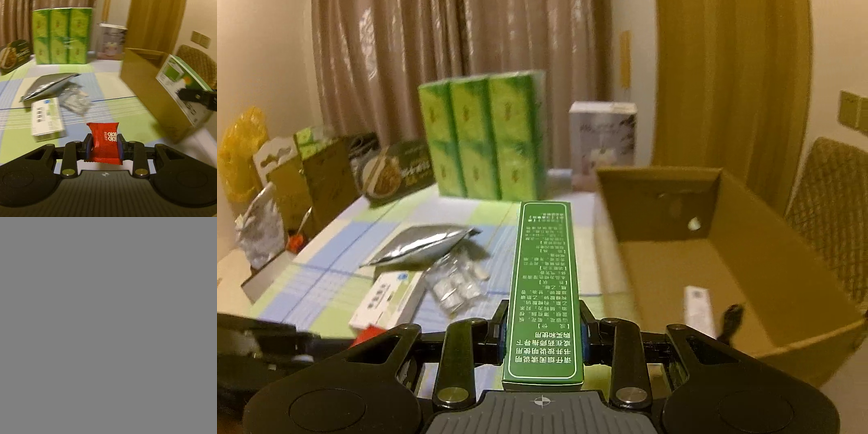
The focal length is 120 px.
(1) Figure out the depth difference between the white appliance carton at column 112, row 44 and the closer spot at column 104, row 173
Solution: 505 millimetres
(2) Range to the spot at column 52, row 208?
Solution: 35 millimetres
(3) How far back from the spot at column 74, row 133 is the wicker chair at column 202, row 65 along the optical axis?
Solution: 358 millimetres
